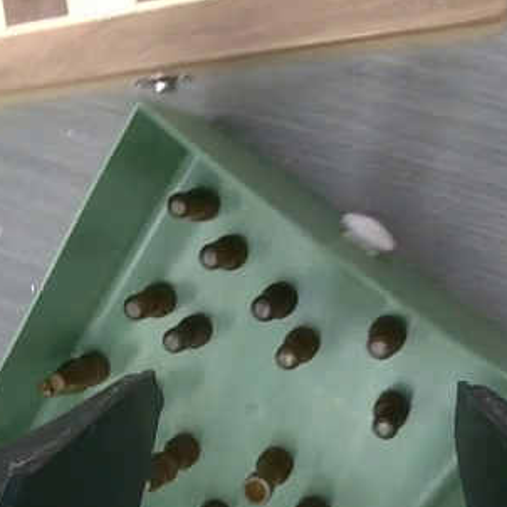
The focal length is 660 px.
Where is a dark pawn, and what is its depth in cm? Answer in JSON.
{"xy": [190, 333], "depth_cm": 28.9}
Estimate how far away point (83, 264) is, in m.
0.271
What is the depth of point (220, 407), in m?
0.310
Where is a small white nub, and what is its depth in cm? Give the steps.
Pixel: (366, 232)
Endpoints: (343, 216), (392, 250)
Size in pixels = √((392 − 343)² + (250 − 216)²) = 60 px
Actual size ≈ 2.2 cm
Distance from the camera = focal length × actual size / size in pixels = 660 × 2.2 / 60 = 24.2 cm
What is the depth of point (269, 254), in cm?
29.1
